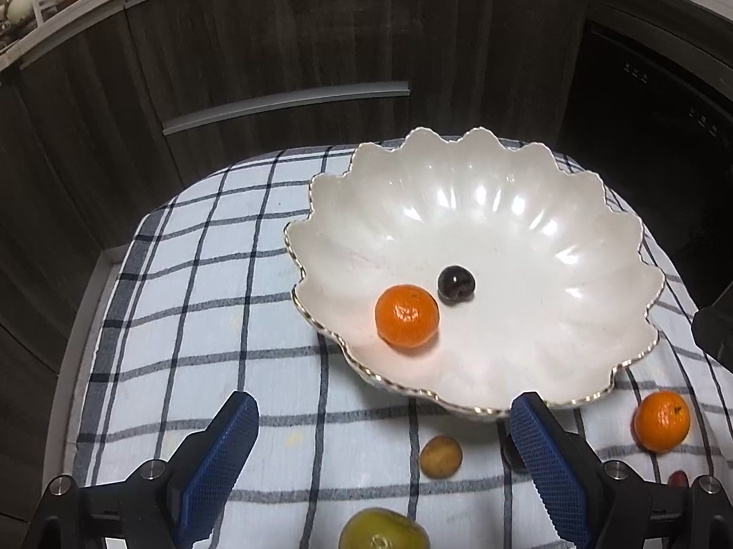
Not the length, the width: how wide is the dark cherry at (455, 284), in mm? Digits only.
29
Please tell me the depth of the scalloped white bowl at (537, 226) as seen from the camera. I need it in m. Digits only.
0.319
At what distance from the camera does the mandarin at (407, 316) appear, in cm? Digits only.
23.2
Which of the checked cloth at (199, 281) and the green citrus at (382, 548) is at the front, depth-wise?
green citrus
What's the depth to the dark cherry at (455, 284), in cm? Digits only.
26.6
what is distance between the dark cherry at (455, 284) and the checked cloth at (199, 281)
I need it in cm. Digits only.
22.5
